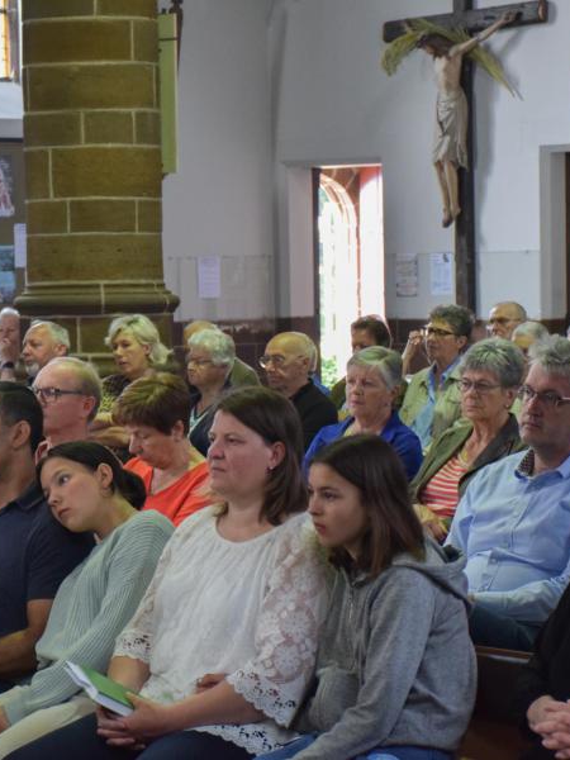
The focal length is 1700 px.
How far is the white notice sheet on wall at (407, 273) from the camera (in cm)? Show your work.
Endpoints: (406, 254), (407, 298)
Real size ≈ 38.6 cm
Size in the image = √((407 − 406)² + (298 − 254)²) = 44 px
Distance = focal length × real size ÷ size in the image = 1700 × 38.6 ÷ 44 = 1491.4 cm
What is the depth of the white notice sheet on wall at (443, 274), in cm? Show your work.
Endpoints: (441, 252), (442, 296)
Real size ≈ 38.0 cm
Size in the image = √((442 − 441)² + (296 − 252)²) = 44 px
Distance = focal length × real size ÷ size in the image = 1700 × 38.0 ÷ 44 = 1468.2 cm
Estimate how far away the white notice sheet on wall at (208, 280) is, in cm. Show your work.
Endpoints: (208, 256), (209, 299)
Real size ≈ 39.8 cm
Size in the image = √((209 − 208)² + (299 − 256)²) = 43 px
Distance = focal length × real size ÷ size in the image = 1700 × 39.8 ÷ 43 = 1573.5 cm
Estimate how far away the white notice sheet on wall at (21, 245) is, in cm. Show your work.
Endpoints: (20, 223), (20, 268)
Real size ≈ 38.0 cm
Size in the image = 268 − 223 = 45 px
Distance = focal length × real size ÷ size in the image = 1700 × 38.0 ÷ 45 = 1435.6 cm
